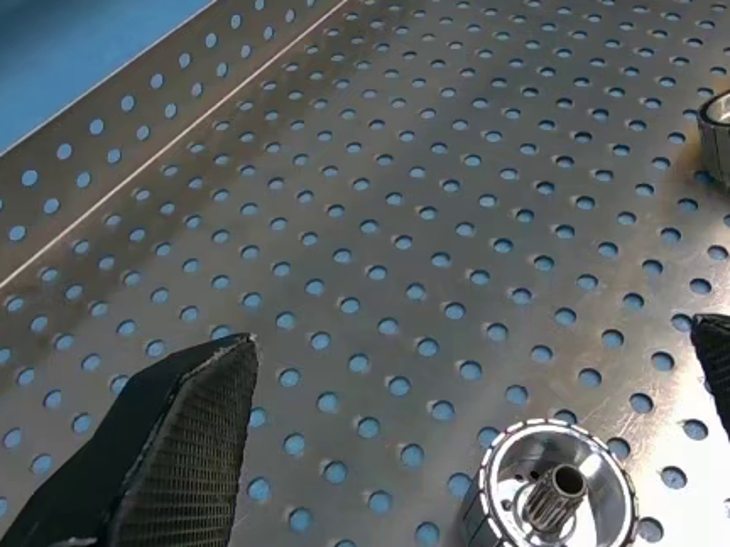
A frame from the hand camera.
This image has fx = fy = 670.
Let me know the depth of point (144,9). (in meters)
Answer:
0.365 meters
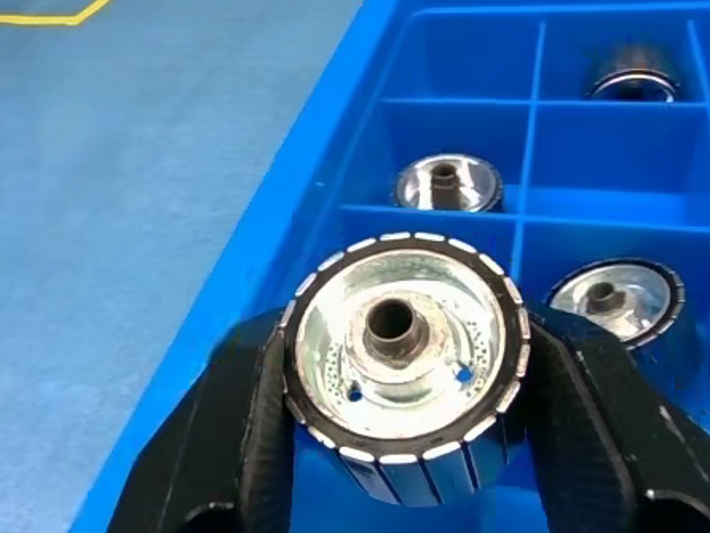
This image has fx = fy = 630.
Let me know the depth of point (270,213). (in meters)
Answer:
0.162 meters
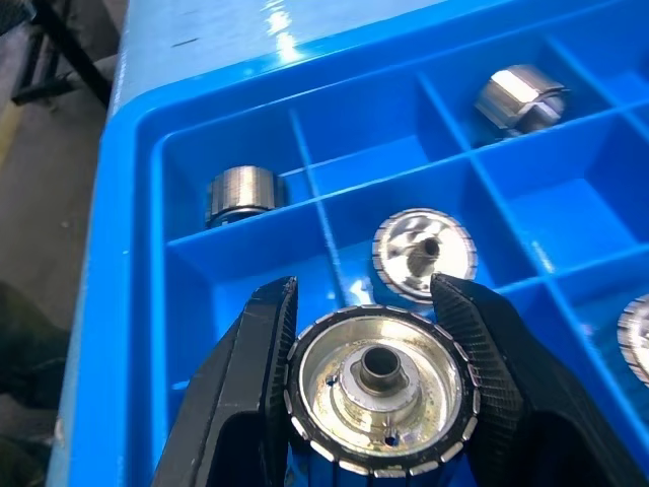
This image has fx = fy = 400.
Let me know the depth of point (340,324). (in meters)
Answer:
0.084 meters
